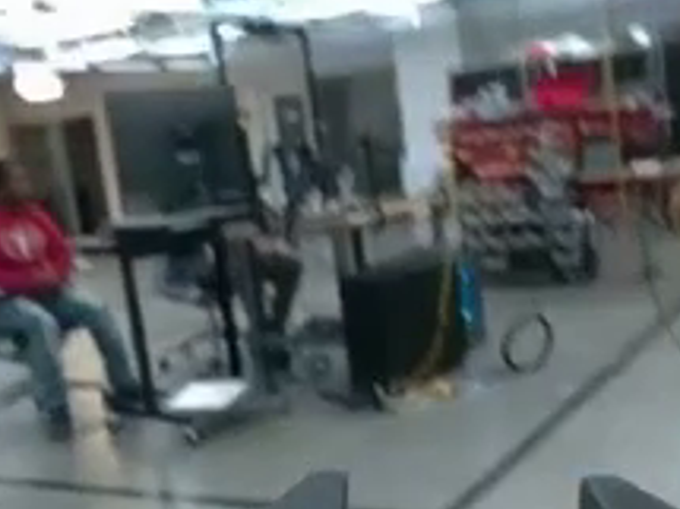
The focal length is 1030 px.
* **point 86,80 camera range (m):** 5.8
* **spatial distance point 194,112 to point 336,251 (m):** 1.0
* **viewer distance to point 333,441 (m):** 4.0
* **d(point 52,52, point 333,441) (m):** 3.0
* **estimated 3D distance, point 330,358 to point 86,80 (m):** 2.3
* **point 330,358 depth from viewpoint (m):** 4.7
